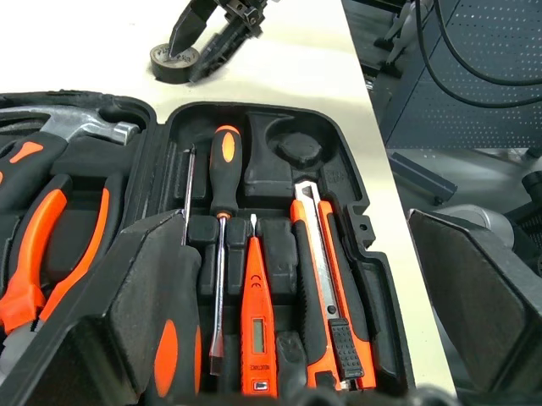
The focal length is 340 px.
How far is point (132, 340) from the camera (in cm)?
6.6
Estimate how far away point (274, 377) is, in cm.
16.2
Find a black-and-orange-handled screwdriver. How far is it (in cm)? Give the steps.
Position in the image: (258, 354)
Edges: (242, 306), (272, 305)
Apparent size = √((272 − 242)² + (306 − 305)²) = 30 px
True size ≈ 1.6 cm
Distance = focal length × true size ÷ apparent size = 340 × 1.6 ÷ 30 = 18.1 cm
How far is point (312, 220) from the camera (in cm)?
22.8
